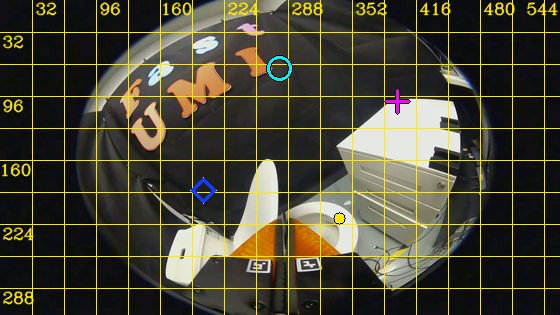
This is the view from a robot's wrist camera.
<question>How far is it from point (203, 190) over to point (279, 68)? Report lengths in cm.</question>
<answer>130.1cm</answer>
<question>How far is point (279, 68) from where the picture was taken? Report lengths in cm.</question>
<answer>86.5cm</answer>
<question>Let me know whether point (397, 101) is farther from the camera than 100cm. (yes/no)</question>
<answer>no</answer>
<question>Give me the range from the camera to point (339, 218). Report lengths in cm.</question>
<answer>44.5cm</answer>
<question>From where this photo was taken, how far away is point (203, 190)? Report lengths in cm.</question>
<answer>108.0cm</answer>
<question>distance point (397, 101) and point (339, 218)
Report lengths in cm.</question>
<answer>69.7cm</answer>
